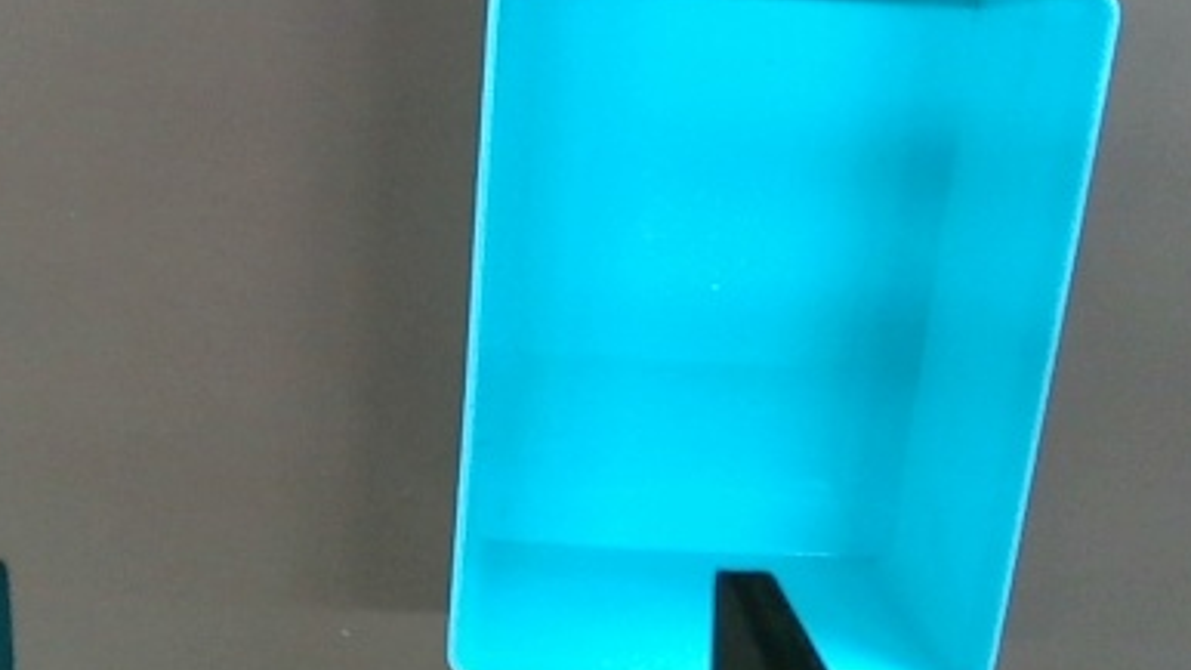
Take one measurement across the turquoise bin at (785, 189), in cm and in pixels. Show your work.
True span: about 25.7 cm
Edges: (472, 311), (1054, 348)
Apparent span = sqrt((1054 - 472)^2 + (348 - 311)^2) = 583 px
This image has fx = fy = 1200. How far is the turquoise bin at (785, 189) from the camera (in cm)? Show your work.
Distance = focal length * true span / apparent span = 1200 * 25.7 / 583 = 52.9 cm
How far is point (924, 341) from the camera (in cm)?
58.5
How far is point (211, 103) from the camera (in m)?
0.56
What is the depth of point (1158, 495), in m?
0.60
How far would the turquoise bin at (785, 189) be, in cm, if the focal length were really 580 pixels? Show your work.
Distance = focal length * true span / apparent span = 580 * 25.7 / 583 = 25.6 cm
